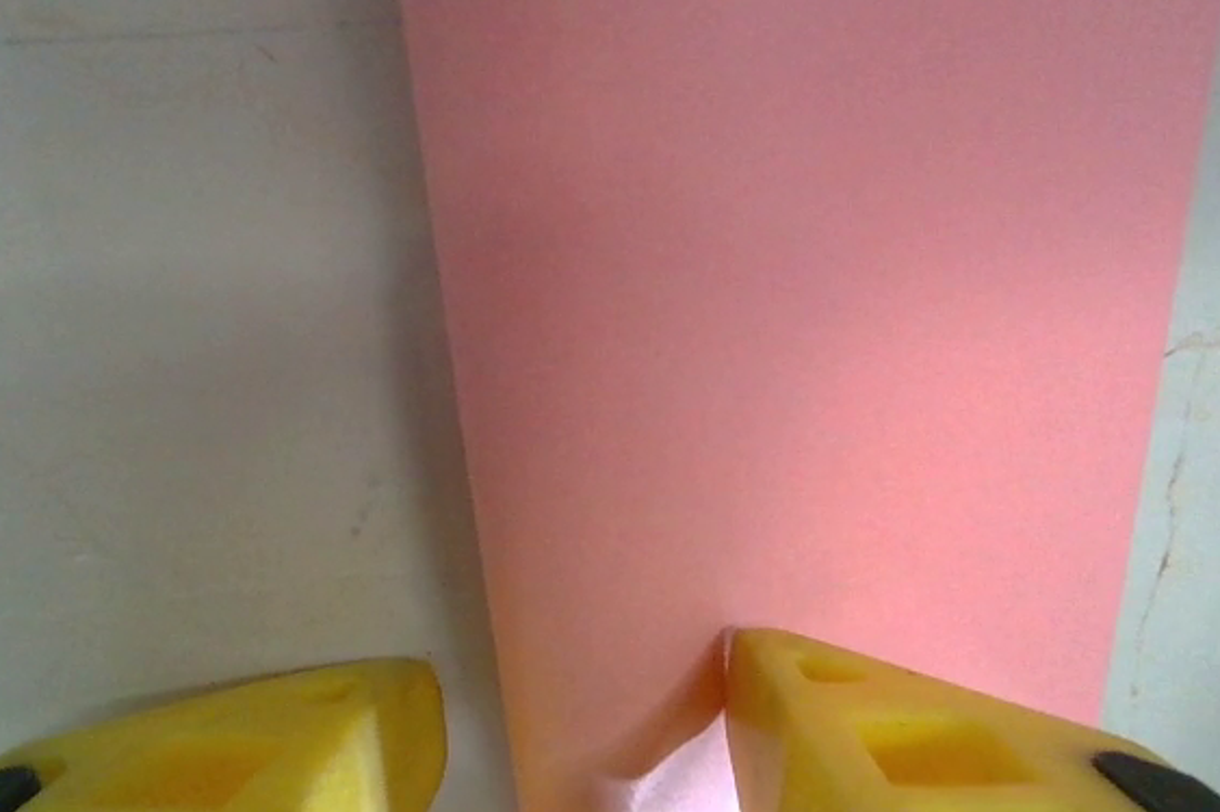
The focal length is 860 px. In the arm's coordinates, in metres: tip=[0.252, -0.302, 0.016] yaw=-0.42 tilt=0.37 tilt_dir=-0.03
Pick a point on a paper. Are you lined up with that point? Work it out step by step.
Paper: at (781, 228)
Going straight down, the gripper lands at: (559, 673)
Gap right in the picture: about 0.023 m
Gap up in the picture: about 0.047 m
Picture right, in the arm's axes = (cos(yaw), sin(yaw)) = (cos(-0.42), sin(-0.42)) = (0.913, -0.408)
Picture up, in the arm's axes = (-sin(yaw), cos(yaw)) = (0.408, 0.913)
Move = gap right * picture right + gap up * picture up = 0.023 * (0.913, -0.408) + 0.047 * (0.408, 0.913) = (0.040, 0.034) m
Target = tip + move = (0.252, -0.302) + (0.040, 0.034) = (0.292, -0.268) m
Distance to move = sqrt(0.040^2 + 0.034^2) = 0.052 m
Lined up (within 0.02 m)? 0.052 >= 0.02, so no
